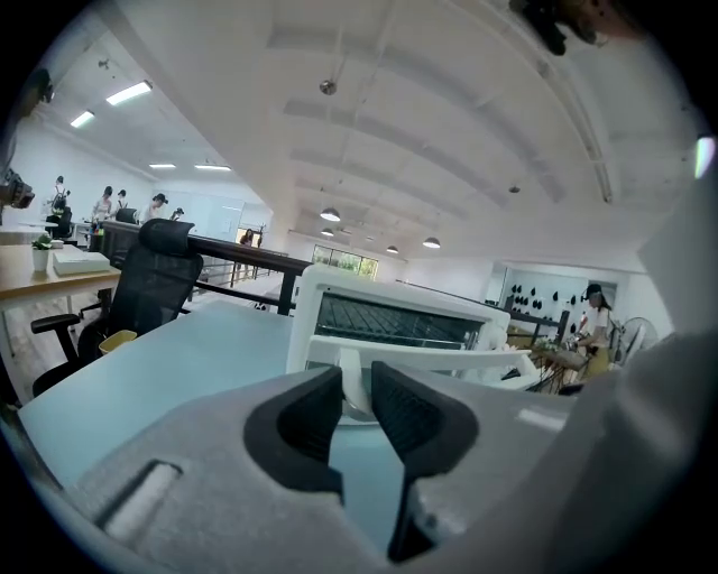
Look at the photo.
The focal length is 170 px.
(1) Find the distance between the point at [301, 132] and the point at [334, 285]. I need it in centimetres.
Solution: about 404.5 cm
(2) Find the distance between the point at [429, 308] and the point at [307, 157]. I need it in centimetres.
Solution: about 449.6 cm
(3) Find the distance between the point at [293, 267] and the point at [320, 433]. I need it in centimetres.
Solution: about 78.0 cm
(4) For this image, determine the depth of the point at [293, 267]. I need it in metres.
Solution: about 0.784 m
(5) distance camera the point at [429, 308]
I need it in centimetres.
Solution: about 24.0 cm
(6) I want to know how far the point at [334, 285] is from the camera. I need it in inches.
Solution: about 8.1 in
